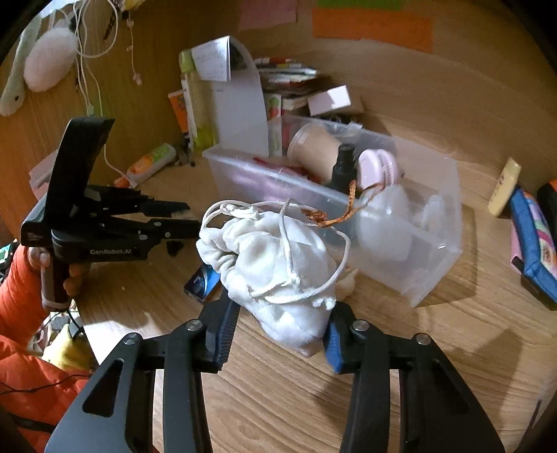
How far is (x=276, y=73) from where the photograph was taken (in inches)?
11.19

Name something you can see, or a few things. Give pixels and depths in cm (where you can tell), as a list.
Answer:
- orange sleeve [21,289]
- white drawstring pouch [275,265]: 8.3 cm

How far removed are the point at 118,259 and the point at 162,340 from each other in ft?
0.308

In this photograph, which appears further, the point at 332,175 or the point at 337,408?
the point at 332,175

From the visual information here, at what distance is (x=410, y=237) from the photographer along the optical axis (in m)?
0.121

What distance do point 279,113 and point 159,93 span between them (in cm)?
27.0

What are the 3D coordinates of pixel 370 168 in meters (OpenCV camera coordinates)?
(0.107, -0.072, 0.219)

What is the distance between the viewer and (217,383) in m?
0.127

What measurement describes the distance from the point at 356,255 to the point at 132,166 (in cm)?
42.2

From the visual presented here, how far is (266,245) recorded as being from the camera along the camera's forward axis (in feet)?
0.291

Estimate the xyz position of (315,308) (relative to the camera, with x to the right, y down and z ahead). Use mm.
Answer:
(16, 29, 79)

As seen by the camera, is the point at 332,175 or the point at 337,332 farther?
the point at 332,175

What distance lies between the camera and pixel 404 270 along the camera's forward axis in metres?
0.143

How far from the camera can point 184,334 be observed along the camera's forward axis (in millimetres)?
70

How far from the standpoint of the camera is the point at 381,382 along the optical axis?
47 mm

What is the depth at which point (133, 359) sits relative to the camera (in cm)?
5.3

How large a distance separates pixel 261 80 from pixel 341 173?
235 mm

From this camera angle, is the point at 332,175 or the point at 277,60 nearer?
the point at 332,175
